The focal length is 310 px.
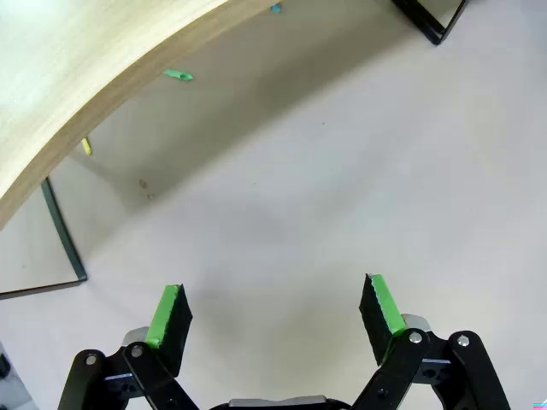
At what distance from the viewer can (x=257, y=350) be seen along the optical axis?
0.759 feet

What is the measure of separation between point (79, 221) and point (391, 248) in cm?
27.8

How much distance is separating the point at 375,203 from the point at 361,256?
0.04m

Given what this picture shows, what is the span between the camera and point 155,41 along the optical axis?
83mm

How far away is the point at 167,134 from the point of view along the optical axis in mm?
252

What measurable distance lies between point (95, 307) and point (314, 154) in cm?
24.1

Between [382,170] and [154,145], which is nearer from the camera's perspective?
[382,170]

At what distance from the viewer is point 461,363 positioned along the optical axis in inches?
3.00

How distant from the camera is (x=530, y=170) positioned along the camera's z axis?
21.5 cm

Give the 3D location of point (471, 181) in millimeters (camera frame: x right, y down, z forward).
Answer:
(164, -23, 222)

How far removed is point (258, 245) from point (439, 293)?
0.497 ft

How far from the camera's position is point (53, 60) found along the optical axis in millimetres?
89

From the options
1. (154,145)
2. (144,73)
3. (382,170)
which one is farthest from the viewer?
(154,145)

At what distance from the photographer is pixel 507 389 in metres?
0.20

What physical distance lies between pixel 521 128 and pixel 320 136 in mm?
198

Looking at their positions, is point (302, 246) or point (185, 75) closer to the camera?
point (302, 246)

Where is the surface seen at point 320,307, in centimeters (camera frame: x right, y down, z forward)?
(3.5, 7.5, 22.9)

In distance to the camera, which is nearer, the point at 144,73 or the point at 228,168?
the point at 144,73

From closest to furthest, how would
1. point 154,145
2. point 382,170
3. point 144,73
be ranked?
1. point 144,73
2. point 382,170
3. point 154,145

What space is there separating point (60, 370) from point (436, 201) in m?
0.41

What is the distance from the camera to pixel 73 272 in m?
0.25

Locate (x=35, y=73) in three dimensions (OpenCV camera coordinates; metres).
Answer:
(-0.096, -0.055, 0.090)

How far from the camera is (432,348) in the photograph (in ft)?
0.30
